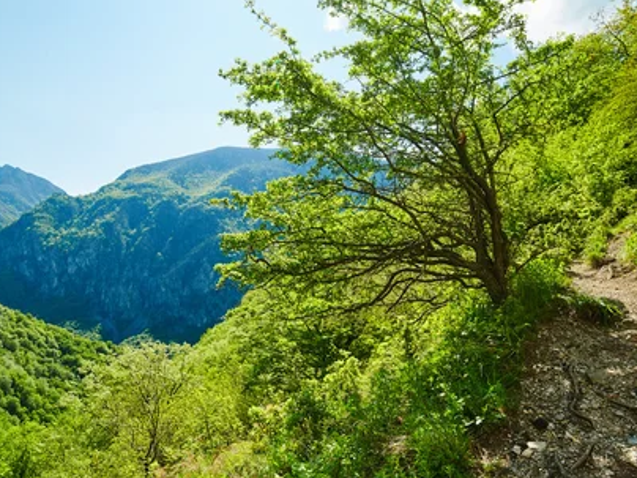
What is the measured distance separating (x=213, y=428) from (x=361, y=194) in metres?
11.5

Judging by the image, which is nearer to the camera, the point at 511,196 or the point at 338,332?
the point at 511,196

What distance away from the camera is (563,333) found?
7.78m

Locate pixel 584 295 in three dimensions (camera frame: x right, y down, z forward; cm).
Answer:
(514, 110, 856)

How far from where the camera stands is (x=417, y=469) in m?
5.09

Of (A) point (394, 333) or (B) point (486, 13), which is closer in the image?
(B) point (486, 13)

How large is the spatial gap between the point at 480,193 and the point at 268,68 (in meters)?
4.53

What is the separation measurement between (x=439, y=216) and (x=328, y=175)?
2704 mm

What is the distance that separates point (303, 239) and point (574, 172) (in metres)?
15.2

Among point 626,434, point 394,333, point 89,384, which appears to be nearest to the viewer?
point 626,434

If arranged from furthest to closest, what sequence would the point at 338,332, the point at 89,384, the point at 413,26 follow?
the point at 89,384 > the point at 338,332 > the point at 413,26

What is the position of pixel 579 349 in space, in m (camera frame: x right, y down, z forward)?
(4.30, 1.83, 7.29)

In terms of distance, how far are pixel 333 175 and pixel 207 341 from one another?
49.3 meters

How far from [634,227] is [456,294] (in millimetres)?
7451

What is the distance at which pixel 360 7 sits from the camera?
22.9 feet

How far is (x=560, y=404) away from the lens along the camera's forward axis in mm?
5957

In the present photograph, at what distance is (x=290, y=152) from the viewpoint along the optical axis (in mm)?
6939

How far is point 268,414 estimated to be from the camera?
305 inches

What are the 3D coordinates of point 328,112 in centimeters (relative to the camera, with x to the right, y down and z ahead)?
(14, -206, 682)

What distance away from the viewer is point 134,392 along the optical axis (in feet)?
84.6

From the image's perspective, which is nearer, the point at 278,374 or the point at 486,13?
the point at 486,13

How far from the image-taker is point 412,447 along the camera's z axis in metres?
5.25

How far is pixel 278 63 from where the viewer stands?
662 cm
